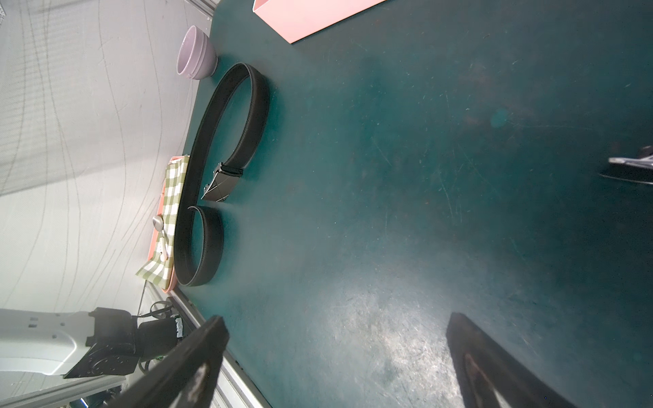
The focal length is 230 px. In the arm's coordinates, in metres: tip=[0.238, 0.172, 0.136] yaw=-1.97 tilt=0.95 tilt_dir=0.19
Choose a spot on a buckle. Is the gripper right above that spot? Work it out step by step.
Buckle: at (225, 174)
Going straight down, the gripper lands at: (427, 301)
Gap right in the picture: about -0.322 m
Gap up in the picture: about 0.177 m
Picture right, in the arm's axes = (cos(yaw), sin(yaw)) = (cos(-1.97), sin(-1.97)) = (-0.389, -0.921)
Picture up, in the arm's axes = (-sin(yaw), cos(yaw)) = (0.921, -0.389)
Move = gap right * picture right + gap up * picture up = -0.322 * (-0.389, -0.921) + 0.177 * (0.921, -0.389) = (0.288, 0.228) m
Goal = tip + move = (0.238, 0.172) + (0.288, 0.228) = (0.526, 0.400) m
Distance to move = sqrt(0.288^2 + 0.228^2) = 0.367 m
Lined up (within 0.02 m)? 0.367 >= 0.02, so no
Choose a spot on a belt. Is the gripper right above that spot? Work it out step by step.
Belt: at (216, 193)
Going straight down, the gripper lands at: (427, 301)
Gap right in the picture: about -0.362 m
Gap up in the picture: about 0.154 m
Picture right, in the arm's axes = (cos(yaw), sin(yaw)) = (cos(-1.97), sin(-1.97)) = (-0.389, -0.921)
Picture up, in the arm's axes = (-sin(yaw), cos(yaw)) = (0.921, -0.389)
Move = gap right * picture right + gap up * picture up = -0.362 * (-0.389, -0.921) + 0.154 * (0.921, -0.389) = (0.283, 0.273) m
Goal = tip + move = (0.238, 0.172) + (0.283, 0.273) = (0.521, 0.445) m
Distance to move = sqrt(0.283^2 + 0.273^2) = 0.393 m
Lined up (within 0.02 m)? 0.393 >= 0.02, so no
